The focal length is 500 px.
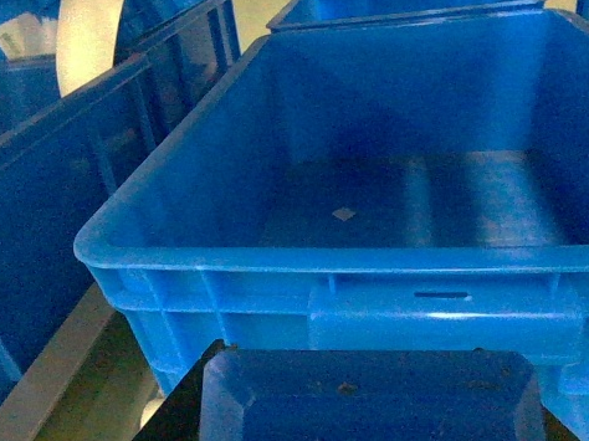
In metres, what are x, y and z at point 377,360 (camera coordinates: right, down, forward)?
(0.011, 0.019, 0.068)

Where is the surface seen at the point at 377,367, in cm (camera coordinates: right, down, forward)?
(1.1, 2.0, 6.7)

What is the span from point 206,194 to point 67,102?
170 mm

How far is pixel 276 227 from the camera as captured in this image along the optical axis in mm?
518

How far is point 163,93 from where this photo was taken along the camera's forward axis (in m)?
0.65

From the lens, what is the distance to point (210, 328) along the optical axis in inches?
8.96

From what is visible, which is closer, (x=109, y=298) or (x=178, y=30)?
(x=109, y=298)

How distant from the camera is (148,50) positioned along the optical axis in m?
0.62

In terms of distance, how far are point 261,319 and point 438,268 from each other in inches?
3.19

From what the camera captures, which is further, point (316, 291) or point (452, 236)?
point (452, 236)

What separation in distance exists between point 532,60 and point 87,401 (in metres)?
0.53

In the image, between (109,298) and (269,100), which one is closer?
(109,298)

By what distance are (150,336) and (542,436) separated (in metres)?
0.21

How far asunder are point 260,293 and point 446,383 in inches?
5.84

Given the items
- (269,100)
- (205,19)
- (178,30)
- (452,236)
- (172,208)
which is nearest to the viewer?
(172,208)

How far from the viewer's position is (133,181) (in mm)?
278

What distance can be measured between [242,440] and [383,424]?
0.68 inches

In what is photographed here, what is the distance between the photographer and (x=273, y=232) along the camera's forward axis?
1.673ft

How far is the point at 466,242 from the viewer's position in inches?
18.02

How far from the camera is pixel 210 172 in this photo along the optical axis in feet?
1.20

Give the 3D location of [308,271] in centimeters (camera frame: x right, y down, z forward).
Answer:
(0.5, 1.9, 18.8)

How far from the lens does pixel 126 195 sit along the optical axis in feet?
0.87

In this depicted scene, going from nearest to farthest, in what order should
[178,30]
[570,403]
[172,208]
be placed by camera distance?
1. [570,403]
2. [172,208]
3. [178,30]
